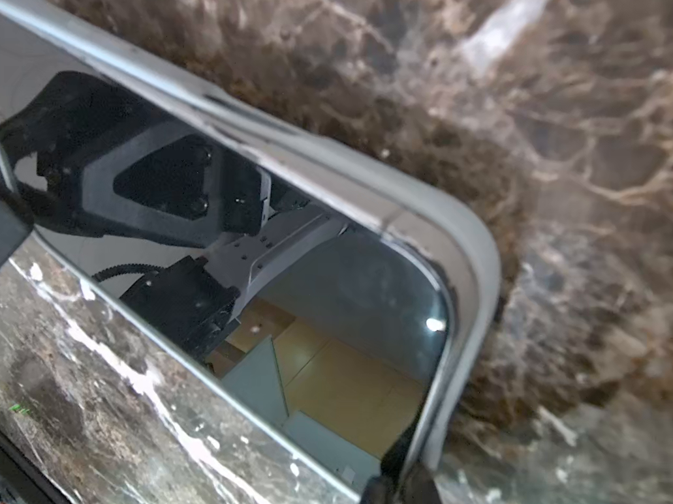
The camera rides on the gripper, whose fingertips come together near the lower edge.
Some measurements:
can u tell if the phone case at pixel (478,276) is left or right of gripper right
